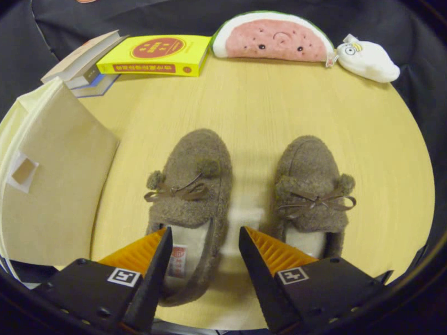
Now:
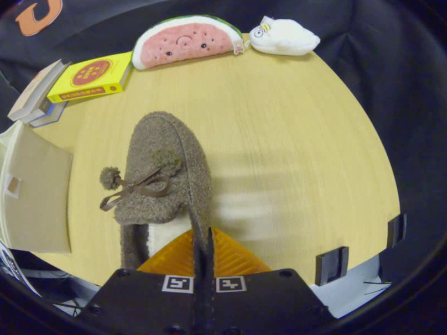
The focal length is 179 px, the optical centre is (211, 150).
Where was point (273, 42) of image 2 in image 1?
[365, 64]
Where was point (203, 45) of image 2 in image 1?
[300, 48]
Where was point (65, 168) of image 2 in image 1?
[105, 156]
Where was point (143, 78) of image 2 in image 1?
[221, 67]
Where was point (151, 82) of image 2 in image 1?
[232, 73]
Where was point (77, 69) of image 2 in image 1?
[139, 42]
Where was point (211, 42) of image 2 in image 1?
[308, 47]
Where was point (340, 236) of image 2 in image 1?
[390, 264]
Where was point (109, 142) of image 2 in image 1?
[181, 135]
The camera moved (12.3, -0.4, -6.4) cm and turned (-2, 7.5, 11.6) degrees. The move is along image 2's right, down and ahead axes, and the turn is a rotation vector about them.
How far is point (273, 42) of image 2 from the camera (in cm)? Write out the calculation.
Match in image 1: (365, 64)
Lens distortion: too large to triangulate
Depth ≈ 36.4 cm
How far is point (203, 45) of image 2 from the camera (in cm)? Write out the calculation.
Match in image 1: (300, 48)
Lens distortion: too large to triangulate
Depth ≈ 38.0 cm
